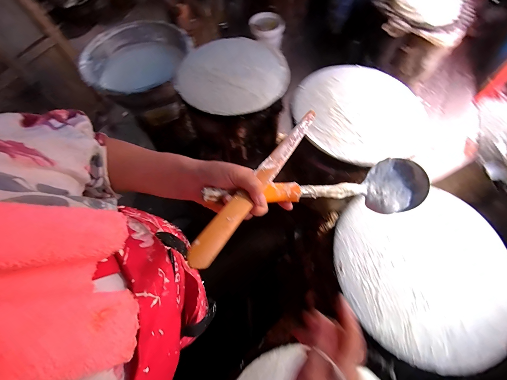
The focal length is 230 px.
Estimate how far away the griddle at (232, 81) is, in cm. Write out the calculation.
Endpoints: (174, 79), (290, 79)
True size ~ 40.2 cm
Size in pixels = 290 - 174 = 116 px
Depth = focal length * true size / size in pixels = 230 * 40.2 / 116 = 79.7 cm
